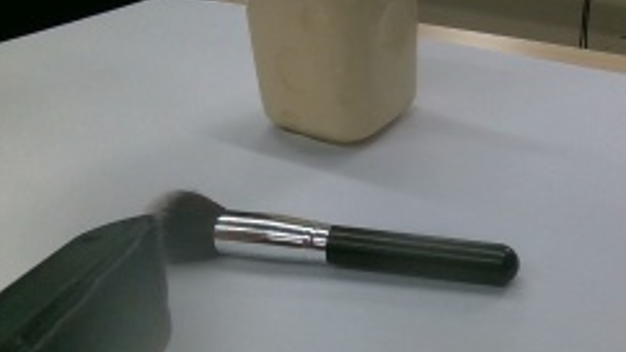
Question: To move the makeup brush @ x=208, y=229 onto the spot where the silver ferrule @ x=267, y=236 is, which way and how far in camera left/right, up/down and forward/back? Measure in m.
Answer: 0.028m right; 0.003m down; 0.005m back.

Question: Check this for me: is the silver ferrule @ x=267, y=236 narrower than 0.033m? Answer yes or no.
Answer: Yes.

